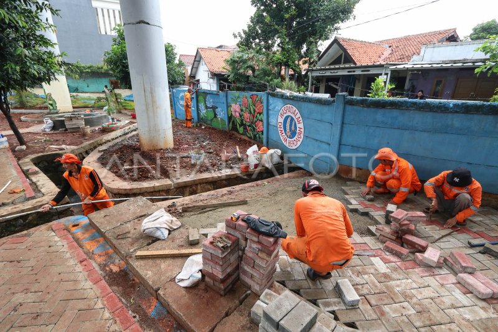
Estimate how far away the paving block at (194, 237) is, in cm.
288.3
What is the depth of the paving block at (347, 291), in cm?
226.6
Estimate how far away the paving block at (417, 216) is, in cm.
311.9
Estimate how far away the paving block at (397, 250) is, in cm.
294.7
